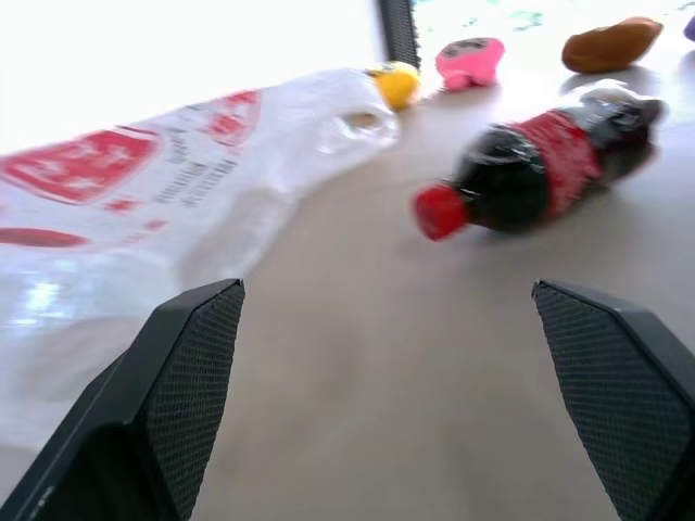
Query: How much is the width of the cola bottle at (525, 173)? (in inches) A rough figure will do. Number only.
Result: 2
